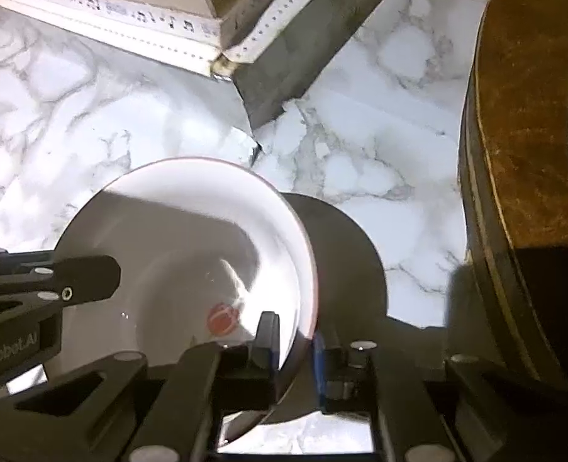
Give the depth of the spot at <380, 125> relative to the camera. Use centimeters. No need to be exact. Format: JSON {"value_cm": 26}
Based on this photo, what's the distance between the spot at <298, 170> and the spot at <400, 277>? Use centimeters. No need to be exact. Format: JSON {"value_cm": 8}
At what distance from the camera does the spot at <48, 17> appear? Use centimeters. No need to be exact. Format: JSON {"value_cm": 29}
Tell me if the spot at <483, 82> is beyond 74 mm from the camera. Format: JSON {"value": true}
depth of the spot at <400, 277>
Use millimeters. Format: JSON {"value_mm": 219}
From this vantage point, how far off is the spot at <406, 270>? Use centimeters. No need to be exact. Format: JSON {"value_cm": 22}
